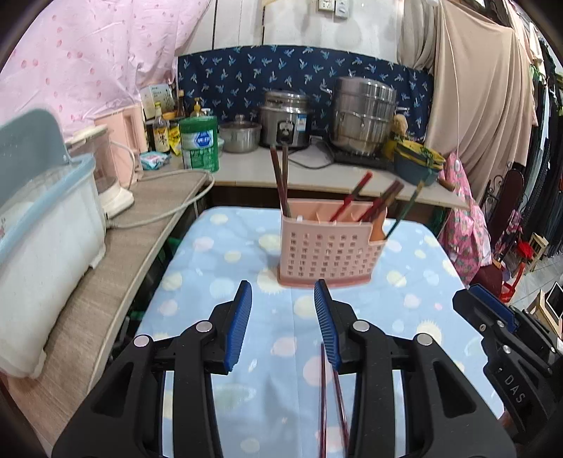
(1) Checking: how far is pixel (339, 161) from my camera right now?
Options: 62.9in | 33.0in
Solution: 33.0in
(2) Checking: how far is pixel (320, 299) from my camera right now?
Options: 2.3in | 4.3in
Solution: 4.3in
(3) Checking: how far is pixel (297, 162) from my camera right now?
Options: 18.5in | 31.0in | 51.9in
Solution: 31.0in
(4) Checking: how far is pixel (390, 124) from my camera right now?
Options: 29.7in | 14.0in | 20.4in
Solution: 29.7in
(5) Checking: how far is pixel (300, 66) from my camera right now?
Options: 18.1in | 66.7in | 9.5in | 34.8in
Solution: 34.8in
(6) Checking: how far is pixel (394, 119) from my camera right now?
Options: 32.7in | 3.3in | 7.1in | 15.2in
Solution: 32.7in
